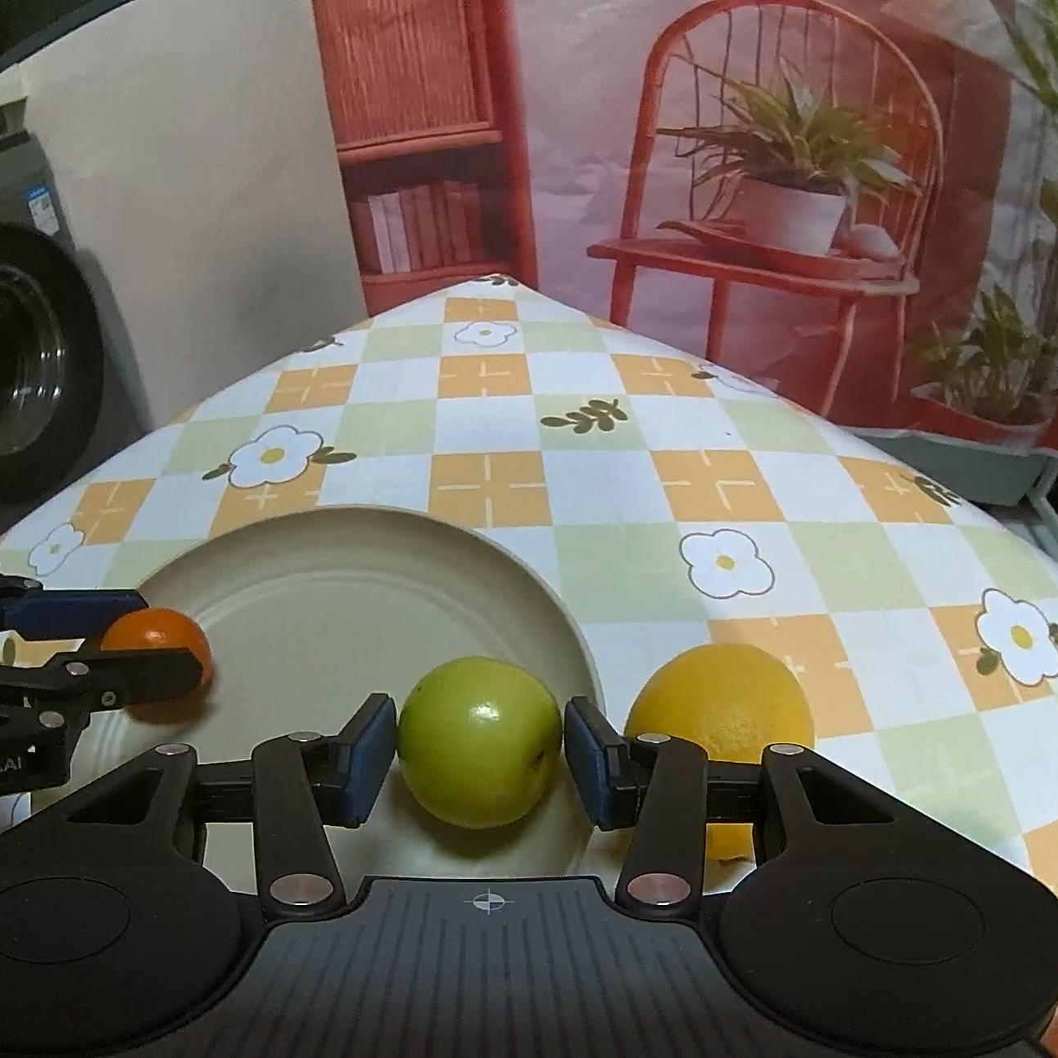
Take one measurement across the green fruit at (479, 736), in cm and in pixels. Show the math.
Real size: about 4.2 cm
Edge pixels: (479, 656), (479, 831)
Size in pixels = 831 - 656 = 175 px
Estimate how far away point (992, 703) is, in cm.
17.8
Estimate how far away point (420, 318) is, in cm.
43.1
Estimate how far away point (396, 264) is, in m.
0.651
